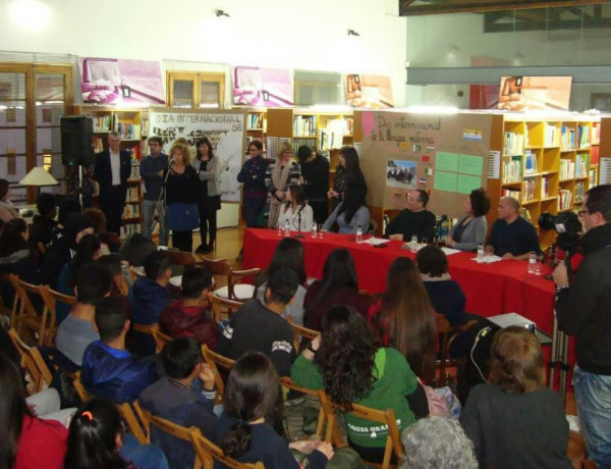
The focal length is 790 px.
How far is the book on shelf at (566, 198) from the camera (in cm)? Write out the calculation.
Opposite edges: (565, 189), (564, 210)
Physical size ≈ 31.2 cm
Size in the image = √((565 - 564)² + (210 - 189)²) = 21 px
Depth = focal length · physical size / size in the image = 790 · 31.2 / 21 = 1173.7 cm
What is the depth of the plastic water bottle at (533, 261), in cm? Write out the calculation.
Opposite edges: (533, 252), (532, 274)
Physical size ≈ 18.8 cm
Size in the image = √((533 - 532)² + (274 - 252)²) = 22 px
Depth = focal length · physical size / size in the image = 790 · 18.8 / 22 = 675.1 cm
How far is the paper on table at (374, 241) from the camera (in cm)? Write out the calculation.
Opposite edges: (362, 241), (390, 240)
Physical size ≈ 27.8 cm
Size in the image = √((390 - 362)² + (241 - 240)²) = 28 px
Depth = focal length · physical size / size in the image = 790 · 27.8 / 28 = 784.4 cm
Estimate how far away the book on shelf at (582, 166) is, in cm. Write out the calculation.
Opposite edges: (582, 154), (581, 177)
Physical size ≈ 35.5 cm
Size in the image = √((582 - 581)² + (177 - 154)²) = 23 px
Depth = focal length · physical size / size in the image = 790 · 35.5 / 23 = 1219.3 cm
